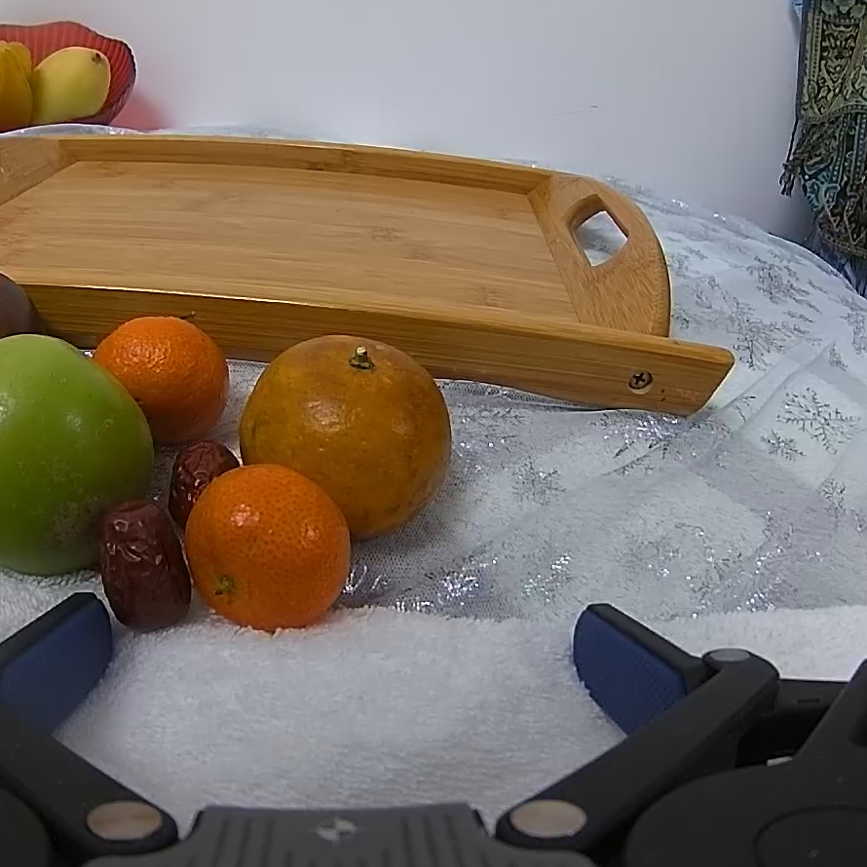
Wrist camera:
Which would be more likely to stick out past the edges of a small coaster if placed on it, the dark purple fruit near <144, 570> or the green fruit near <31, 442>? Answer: The green fruit
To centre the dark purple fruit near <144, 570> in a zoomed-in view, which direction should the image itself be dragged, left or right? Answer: Right
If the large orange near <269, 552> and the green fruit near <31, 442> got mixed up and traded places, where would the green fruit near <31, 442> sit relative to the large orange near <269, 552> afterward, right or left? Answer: Right
